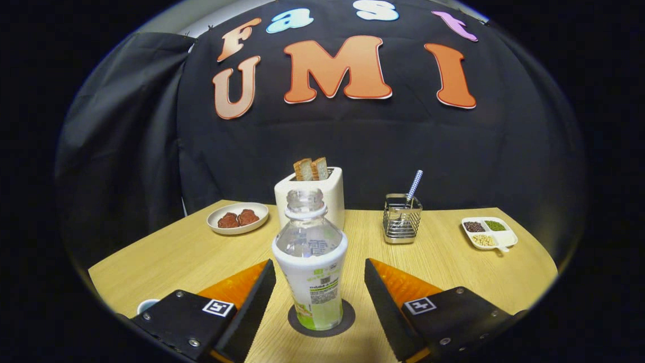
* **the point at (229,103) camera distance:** 66cm.
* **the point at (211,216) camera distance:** 49cm.
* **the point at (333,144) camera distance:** 57cm.
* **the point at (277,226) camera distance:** 45cm.
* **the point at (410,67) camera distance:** 42cm.
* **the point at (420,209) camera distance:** 33cm.
